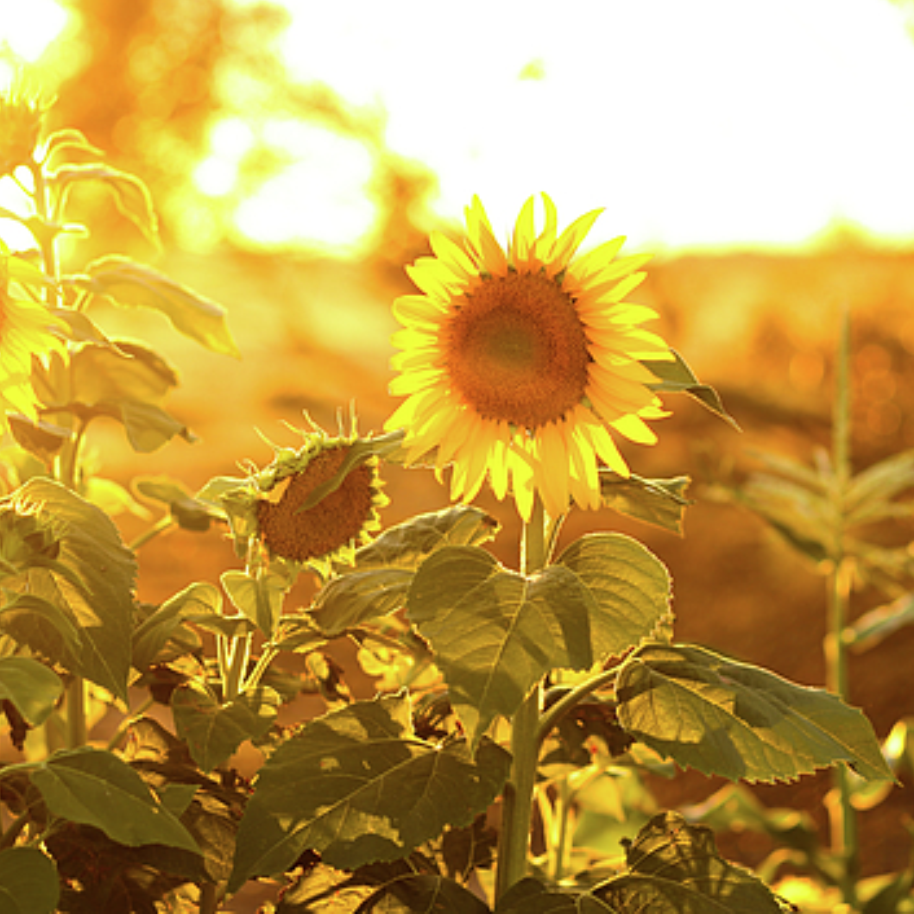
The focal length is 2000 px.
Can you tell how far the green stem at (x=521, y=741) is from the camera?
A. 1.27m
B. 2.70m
A.
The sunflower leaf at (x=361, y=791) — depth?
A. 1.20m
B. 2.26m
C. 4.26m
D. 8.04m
A.
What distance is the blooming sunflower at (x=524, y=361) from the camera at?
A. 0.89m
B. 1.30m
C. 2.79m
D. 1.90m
B.
